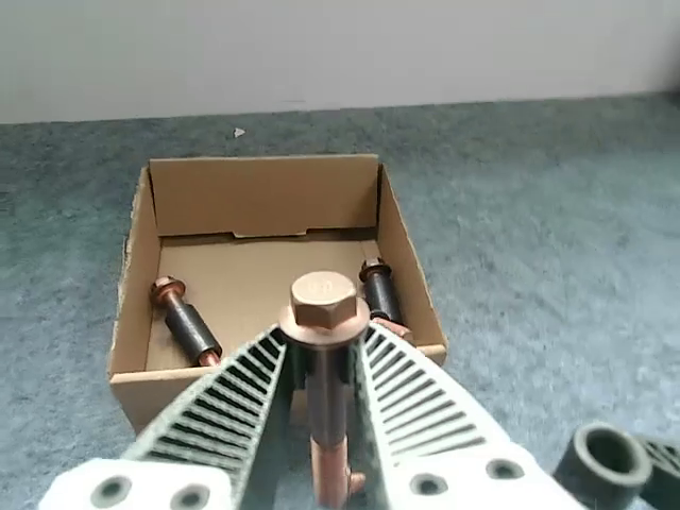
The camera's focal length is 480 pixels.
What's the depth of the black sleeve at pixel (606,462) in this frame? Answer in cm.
12.3 cm.

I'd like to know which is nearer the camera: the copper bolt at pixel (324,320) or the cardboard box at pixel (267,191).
The copper bolt.

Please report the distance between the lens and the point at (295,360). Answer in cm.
11.8 cm.

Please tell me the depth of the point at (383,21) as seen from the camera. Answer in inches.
16.1 in.

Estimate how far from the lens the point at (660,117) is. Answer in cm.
50.4 cm.

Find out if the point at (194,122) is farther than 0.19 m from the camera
Yes.

